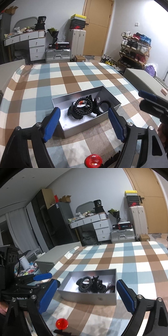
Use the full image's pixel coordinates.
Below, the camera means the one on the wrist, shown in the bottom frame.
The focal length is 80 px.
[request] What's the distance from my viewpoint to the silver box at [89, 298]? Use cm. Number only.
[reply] 19
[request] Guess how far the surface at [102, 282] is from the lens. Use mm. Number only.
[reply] 274
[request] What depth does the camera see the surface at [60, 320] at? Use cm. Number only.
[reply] 17
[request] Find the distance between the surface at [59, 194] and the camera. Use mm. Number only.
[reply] 2085
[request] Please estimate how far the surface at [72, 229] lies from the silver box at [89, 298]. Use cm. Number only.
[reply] 211
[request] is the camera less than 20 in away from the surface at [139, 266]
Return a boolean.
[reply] True
